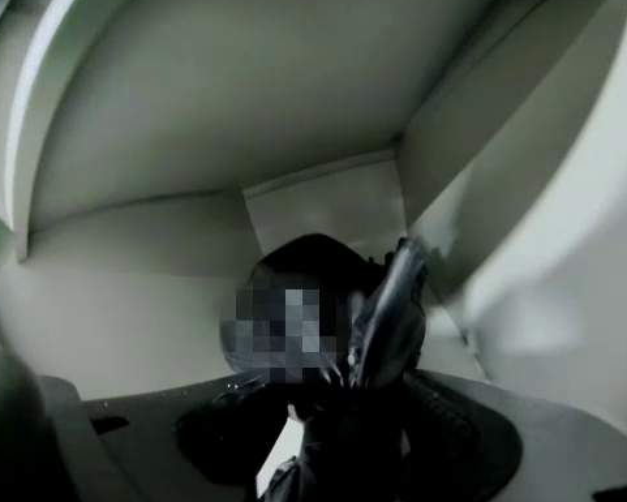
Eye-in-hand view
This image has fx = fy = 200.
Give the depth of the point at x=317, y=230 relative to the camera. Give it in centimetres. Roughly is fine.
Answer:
roughly 36 centimetres
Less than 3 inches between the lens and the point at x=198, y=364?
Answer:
no
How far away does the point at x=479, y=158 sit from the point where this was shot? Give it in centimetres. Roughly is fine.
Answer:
roughly 9 centimetres
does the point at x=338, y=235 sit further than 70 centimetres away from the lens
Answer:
no
